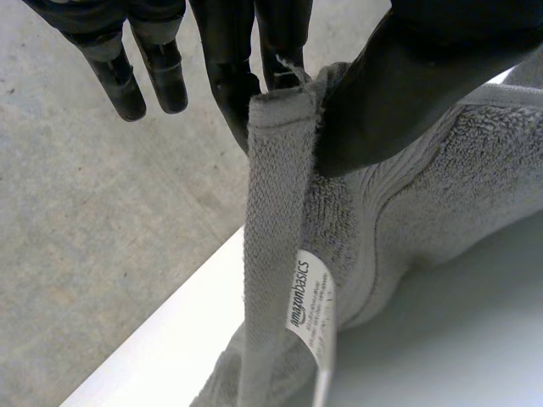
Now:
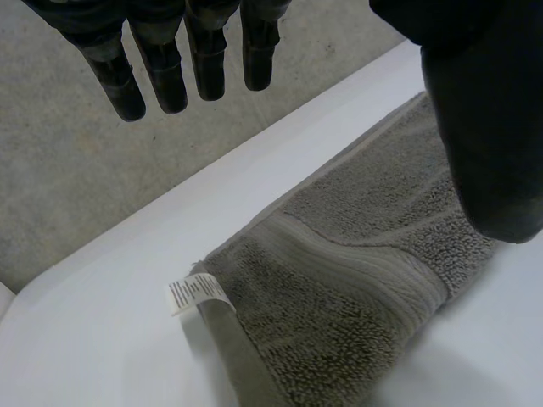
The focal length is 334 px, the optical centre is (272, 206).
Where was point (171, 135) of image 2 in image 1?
[141, 268]
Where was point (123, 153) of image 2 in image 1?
[97, 296]
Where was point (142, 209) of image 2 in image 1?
[121, 346]
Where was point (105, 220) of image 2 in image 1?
[85, 366]
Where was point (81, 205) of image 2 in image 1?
[59, 358]
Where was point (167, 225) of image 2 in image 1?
[156, 359]
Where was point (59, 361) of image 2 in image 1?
out of view
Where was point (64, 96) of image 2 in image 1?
[38, 257]
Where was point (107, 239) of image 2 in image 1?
[91, 387]
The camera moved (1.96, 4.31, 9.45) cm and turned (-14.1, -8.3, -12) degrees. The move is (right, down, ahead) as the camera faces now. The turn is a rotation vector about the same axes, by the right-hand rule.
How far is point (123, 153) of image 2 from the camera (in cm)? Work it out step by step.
Match in image 1: (97, 296)
Lens distortion: small
Corrected for the turn = (97, 296) rotated by (14.1, 8.3, 12) degrees = (152, 179)
Parallax in x = 152 - 123 = 29 px
Pixels from centre = 152 - 272 = -120 px
Depth = (focal length · move right - pixels from centre · move ahead) / parallax = (334 · 1.96 - (-120) · 9.45) / 29 = (654.64 - (-1134)) / 29 = 1788.64 / 29 = 61.7 cm
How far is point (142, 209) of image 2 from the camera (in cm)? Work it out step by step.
Match in image 1: (121, 346)
Lens distortion: small
Corrected for the turn = (121, 346) rotated by (14.1, 8.3, 12) degrees = (168, 227)
Parallax in x = 168 - 142 = 26 px
Pixels from centre = 168 - 272 = -104 px
Depth = (focal length · move right - pixels from centre · move ahead) / parallax = (334 · 1.96 - (-104) · 9.45) / 26 = (654.64 - (-982.8)) / 26 = 1637.44 / 26 = 63.0 cm
